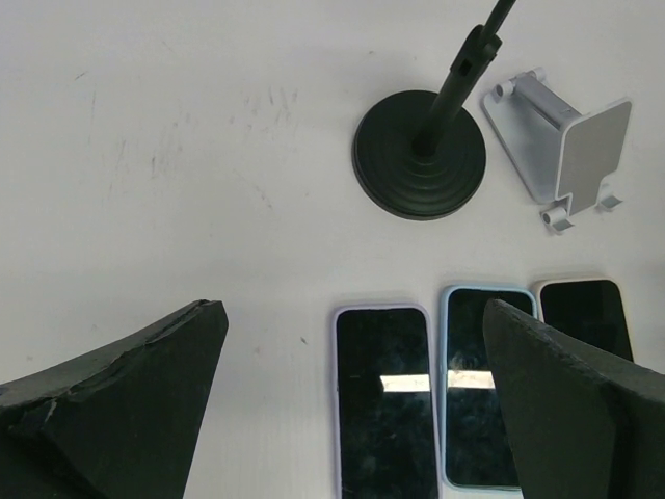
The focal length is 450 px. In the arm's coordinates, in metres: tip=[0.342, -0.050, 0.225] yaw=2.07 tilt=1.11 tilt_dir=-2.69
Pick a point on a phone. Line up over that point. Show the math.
Phone: pixel (384, 415)
Spot straight below the gripper: (328, 340)
Offset right in the image ≈ 0.042 m
Offset up in the image ≈ -0.054 m
Image right, in the arm's axes = (cos(yaw), sin(yaw)) = (cos(2.07), sin(2.07)) = (-0.479, 0.878)
Image up, in the arm's axes = (-sin(yaw), cos(yaw)) = (-0.878, -0.479)
Move = offset right × image right + offset up × image up = 0.042 × (-0.479, 0.878) + (-0.054) × (-0.878, -0.479) = (0.027, 0.063) m
Target = tip + move = (0.342, -0.050) + (0.027, 0.063) = (0.369, 0.013) m
Length of the move = √(0.027² + 0.063²) = 0.069 m
Already lined up (within 0.02 m)? 0.069 ≥ 0.02, so no
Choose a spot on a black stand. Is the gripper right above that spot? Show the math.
Black stand: pixel (419, 142)
Spot straight below the gripper: (328, 340)
Offset right in the image ≈ 0.068 m
Offset up in the image ≈ 0.153 m
Image right, in the arm's axes = (cos(yaw), sin(yaw)) = (cos(2.07), sin(2.07)) = (-0.479, 0.878)
Image up, in the arm's axes = (-sin(yaw), cos(yaw)) = (-0.878, -0.479)
Move = offset right × image right + offset up × image up = 0.068 × (-0.479, 0.878) + 0.153 × (-0.878, -0.479) = (-0.167, -0.014) m
Target = tip + move = (0.342, -0.050) + (-0.167, -0.014) = (0.175, -0.064) m
Length of the move = √((-0.167)² + (-0.014)²) = 0.168 m
Lined up (within 0.02 m)? 0.168 ≥ 0.02, so no
